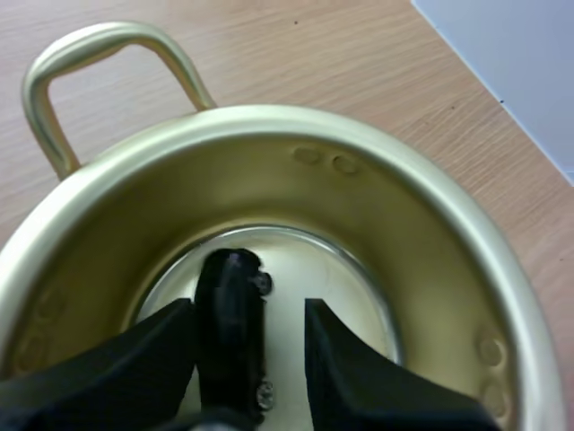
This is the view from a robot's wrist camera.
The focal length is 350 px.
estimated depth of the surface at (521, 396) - 95 mm.
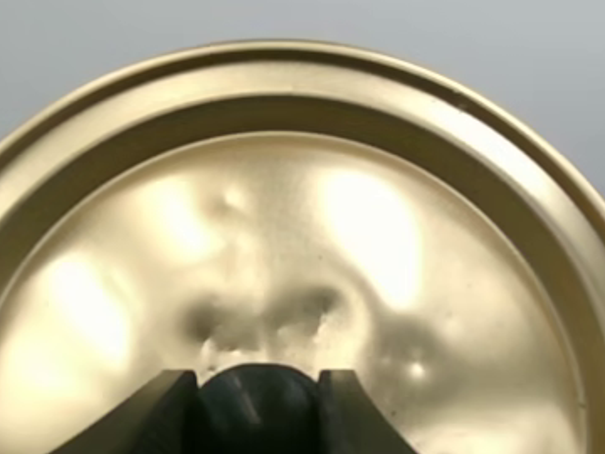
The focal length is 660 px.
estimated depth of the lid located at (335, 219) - 157 mm.
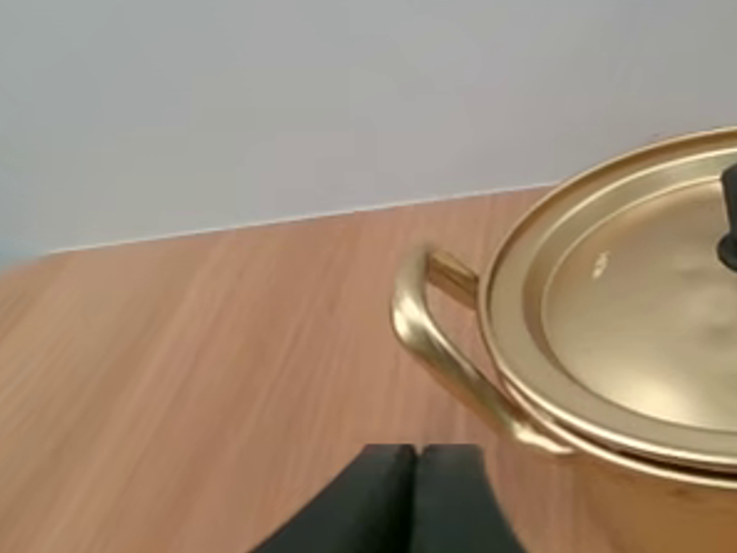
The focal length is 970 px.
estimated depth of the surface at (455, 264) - 300 mm.
